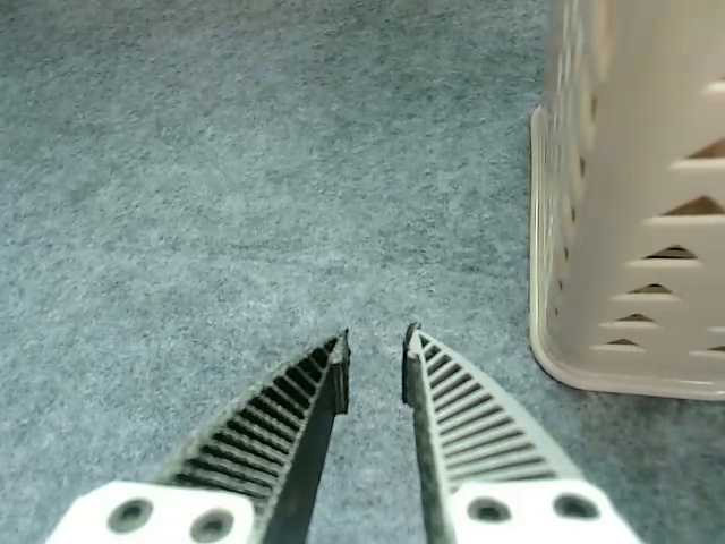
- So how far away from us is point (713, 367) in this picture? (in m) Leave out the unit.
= 0.153
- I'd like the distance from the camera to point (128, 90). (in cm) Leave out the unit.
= 33.3
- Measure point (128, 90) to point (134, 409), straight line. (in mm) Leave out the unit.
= 222
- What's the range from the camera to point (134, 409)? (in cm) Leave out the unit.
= 20.8
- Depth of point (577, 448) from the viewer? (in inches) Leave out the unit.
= 6.6
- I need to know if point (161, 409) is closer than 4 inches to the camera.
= No
